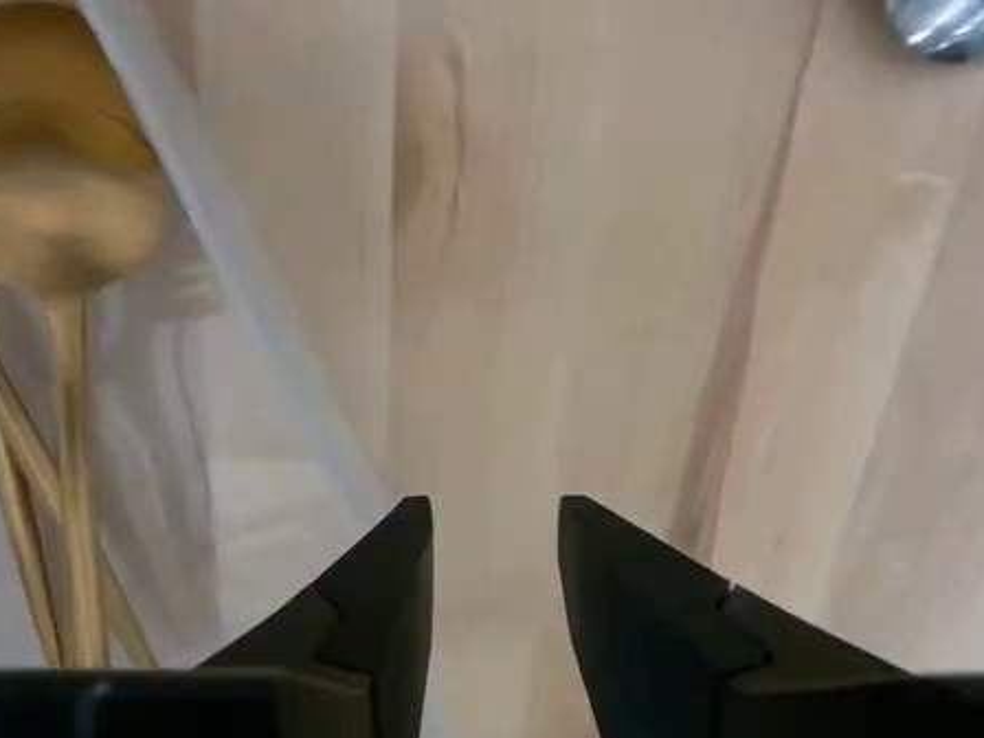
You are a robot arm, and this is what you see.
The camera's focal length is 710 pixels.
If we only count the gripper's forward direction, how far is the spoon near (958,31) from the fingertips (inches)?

3.1 inches

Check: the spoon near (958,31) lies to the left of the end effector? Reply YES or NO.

NO

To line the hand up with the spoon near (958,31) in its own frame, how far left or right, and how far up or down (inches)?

4.1 inches right, then 3.0 inches up

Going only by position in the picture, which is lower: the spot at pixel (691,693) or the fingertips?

the spot at pixel (691,693)

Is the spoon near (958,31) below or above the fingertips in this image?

above

